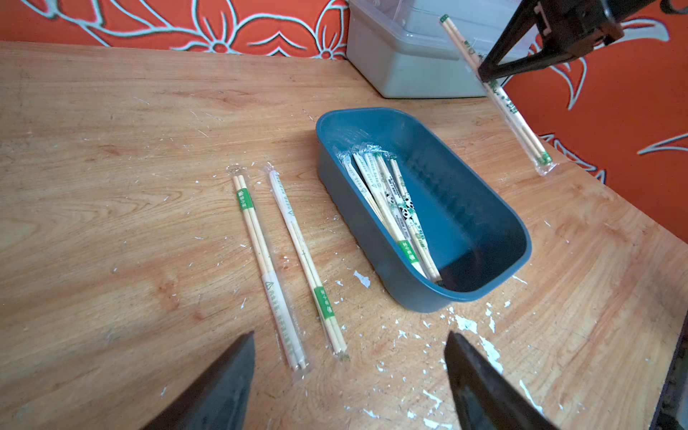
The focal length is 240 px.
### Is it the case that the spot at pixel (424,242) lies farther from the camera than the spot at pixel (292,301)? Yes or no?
Yes

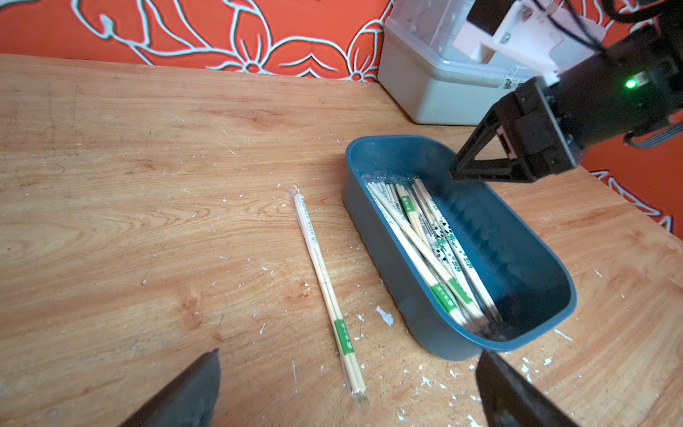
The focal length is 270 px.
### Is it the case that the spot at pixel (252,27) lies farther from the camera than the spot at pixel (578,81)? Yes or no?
Yes

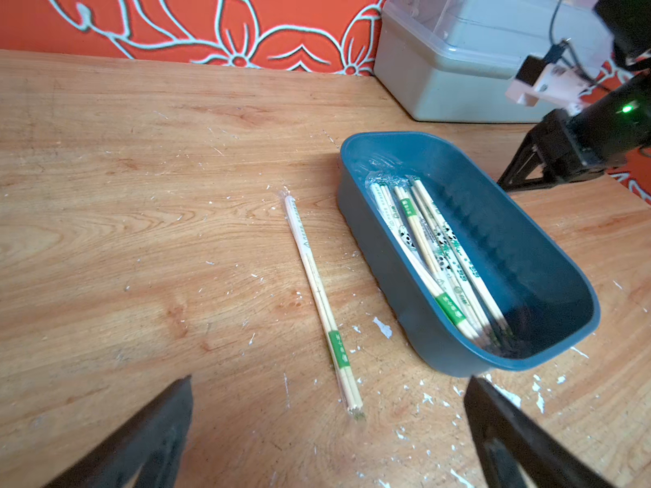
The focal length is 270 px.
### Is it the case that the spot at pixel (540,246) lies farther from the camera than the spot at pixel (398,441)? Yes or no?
Yes

